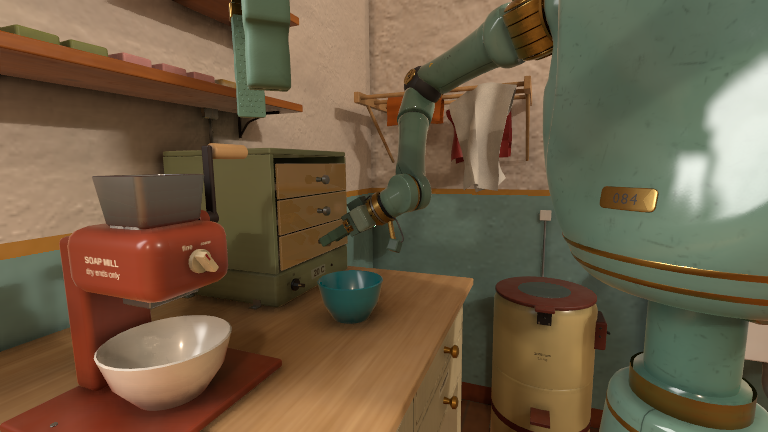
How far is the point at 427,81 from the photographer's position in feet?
2.71

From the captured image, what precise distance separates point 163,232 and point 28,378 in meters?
0.34

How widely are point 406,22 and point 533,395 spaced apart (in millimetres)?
1596

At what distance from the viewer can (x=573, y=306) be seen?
3.998 feet

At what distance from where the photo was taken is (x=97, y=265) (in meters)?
0.39

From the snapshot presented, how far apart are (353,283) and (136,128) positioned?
0.54 meters

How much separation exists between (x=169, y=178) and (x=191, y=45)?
2.090ft

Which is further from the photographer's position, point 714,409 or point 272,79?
point 714,409

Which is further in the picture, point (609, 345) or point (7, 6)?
point (609, 345)

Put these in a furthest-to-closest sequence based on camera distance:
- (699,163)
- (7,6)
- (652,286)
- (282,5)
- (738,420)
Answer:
(7,6) > (738,420) > (652,286) > (699,163) > (282,5)

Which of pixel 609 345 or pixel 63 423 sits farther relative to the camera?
pixel 609 345

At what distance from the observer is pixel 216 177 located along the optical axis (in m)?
0.75

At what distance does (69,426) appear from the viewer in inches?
15.42

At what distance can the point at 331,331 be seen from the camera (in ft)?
2.08

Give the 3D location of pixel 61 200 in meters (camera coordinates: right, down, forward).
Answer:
(-0.556, -0.027, 0.649)

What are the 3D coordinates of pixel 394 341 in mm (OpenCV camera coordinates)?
(17, 199, 596)

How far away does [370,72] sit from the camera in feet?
5.89

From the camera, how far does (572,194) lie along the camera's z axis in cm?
47.0

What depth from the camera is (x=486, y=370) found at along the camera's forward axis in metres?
1.77

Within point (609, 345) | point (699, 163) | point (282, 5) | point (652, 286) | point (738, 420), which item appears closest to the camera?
point (282, 5)

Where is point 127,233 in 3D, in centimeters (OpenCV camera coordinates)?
(-25.9, 1.8, 37.9)

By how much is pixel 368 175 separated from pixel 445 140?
1.322ft

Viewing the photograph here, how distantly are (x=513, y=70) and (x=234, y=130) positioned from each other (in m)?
1.15
